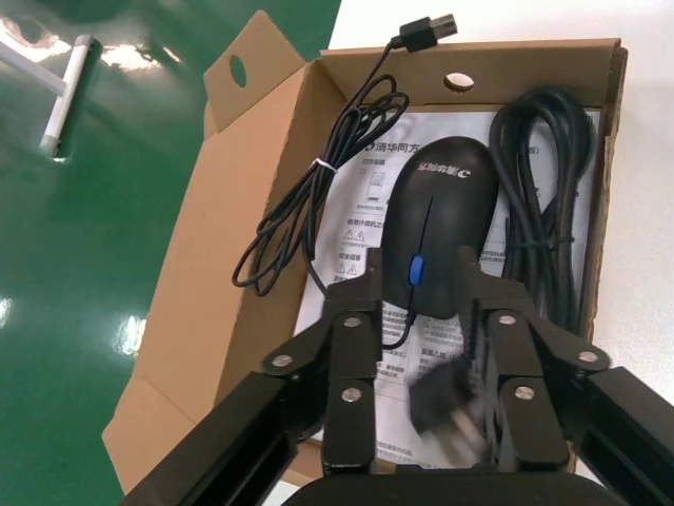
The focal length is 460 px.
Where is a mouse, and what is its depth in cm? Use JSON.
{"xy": [439, 215], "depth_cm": 25.7}
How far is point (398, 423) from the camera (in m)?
0.272
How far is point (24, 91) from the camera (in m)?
1.655
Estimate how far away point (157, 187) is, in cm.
136.8
